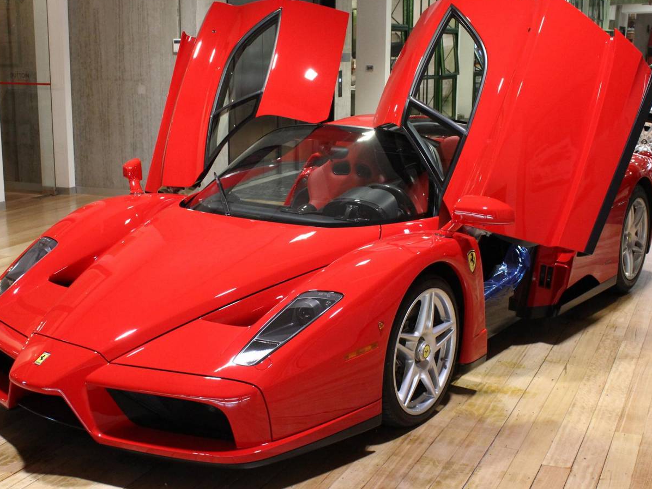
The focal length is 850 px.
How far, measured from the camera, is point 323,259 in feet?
10.9

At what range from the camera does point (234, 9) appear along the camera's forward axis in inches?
182

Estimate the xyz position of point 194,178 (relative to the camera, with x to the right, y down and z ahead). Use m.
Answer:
(-0.68, -0.34, 4.41)

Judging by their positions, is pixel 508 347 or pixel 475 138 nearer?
pixel 475 138

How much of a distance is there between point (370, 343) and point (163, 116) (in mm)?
2198

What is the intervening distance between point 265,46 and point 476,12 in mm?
6556

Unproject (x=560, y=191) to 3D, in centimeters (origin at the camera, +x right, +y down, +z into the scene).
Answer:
(106, -24, 389)

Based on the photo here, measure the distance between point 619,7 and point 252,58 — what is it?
15.5 m

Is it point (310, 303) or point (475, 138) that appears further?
point (475, 138)

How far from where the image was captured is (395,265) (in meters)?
3.15

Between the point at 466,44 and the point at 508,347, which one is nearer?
the point at 508,347

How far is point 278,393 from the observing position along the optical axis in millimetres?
2723

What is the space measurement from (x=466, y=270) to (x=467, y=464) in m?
0.84

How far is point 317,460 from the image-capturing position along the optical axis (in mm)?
3092

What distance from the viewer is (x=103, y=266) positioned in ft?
11.2

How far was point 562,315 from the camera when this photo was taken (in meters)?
5.02

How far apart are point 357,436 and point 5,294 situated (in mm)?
1546

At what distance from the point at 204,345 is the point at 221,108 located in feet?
6.38

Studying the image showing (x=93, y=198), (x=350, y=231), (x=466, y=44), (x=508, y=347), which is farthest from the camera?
(x=466, y=44)

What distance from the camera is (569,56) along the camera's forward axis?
12.7ft

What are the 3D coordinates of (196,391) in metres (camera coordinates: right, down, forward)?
(-0.41, 0.46, 2.66)

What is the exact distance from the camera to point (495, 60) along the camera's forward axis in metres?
3.81

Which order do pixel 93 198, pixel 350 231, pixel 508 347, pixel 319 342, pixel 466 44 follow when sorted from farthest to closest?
pixel 466 44
pixel 93 198
pixel 508 347
pixel 350 231
pixel 319 342
